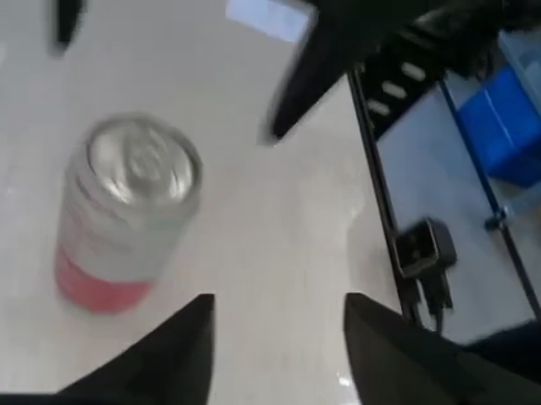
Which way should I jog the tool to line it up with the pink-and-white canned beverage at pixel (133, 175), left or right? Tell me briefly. Left, that's it.
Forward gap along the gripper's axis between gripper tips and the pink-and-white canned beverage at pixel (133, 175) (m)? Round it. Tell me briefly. 0.09 m more.
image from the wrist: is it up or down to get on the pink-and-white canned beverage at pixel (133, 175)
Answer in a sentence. The answer is up.
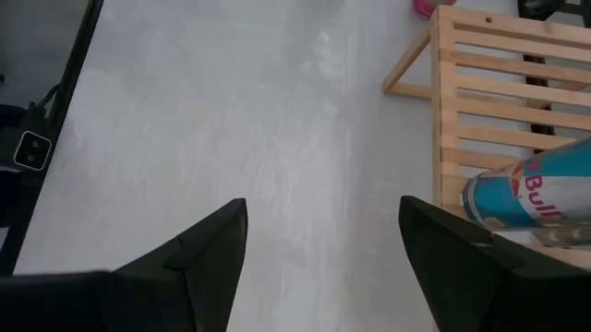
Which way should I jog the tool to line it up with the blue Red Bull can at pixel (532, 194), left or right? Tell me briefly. Right, that's it.
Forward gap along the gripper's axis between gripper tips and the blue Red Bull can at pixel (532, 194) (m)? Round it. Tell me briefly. 0.08 m more.
